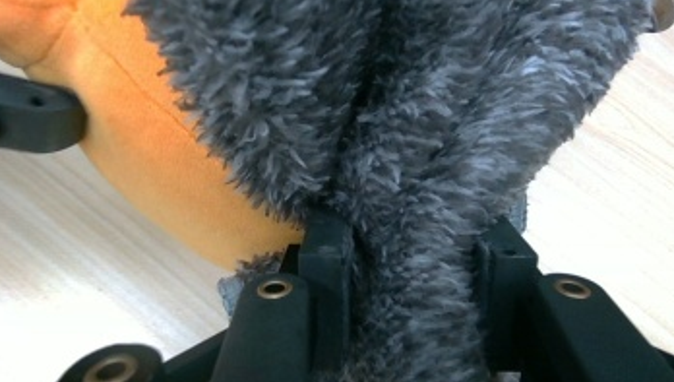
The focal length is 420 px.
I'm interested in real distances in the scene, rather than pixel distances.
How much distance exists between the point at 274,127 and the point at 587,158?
0.20m

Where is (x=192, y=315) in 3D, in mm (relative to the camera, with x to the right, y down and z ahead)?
(-60, 52, 180)

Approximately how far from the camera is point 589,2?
0.07 meters

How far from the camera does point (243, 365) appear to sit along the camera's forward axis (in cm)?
5.4

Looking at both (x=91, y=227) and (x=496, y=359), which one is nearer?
(x=496, y=359)

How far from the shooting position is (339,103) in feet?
0.26

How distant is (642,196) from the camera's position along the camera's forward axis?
0.21 meters

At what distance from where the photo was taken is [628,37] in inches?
2.73

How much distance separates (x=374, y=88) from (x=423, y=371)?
0.05 meters

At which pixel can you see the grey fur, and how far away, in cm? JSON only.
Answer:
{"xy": [390, 78], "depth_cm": 7.9}

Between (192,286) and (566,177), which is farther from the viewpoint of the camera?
(566,177)

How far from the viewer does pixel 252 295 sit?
0.07 meters

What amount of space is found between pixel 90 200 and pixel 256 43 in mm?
161

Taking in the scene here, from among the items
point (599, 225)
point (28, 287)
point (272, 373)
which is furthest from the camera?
point (599, 225)

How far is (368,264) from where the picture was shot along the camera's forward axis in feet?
0.28

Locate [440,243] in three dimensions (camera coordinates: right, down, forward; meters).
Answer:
(0.020, 0.010, 0.078)

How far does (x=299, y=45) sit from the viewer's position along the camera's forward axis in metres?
0.07
